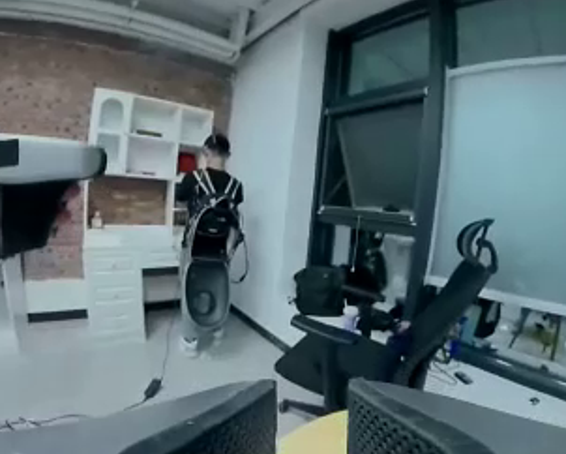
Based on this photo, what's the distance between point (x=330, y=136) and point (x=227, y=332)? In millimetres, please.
1798
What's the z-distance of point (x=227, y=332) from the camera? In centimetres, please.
227.9
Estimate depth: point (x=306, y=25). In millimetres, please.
1920
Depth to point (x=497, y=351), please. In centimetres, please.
122.1
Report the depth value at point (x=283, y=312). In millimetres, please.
2032
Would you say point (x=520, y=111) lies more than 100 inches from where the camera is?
no
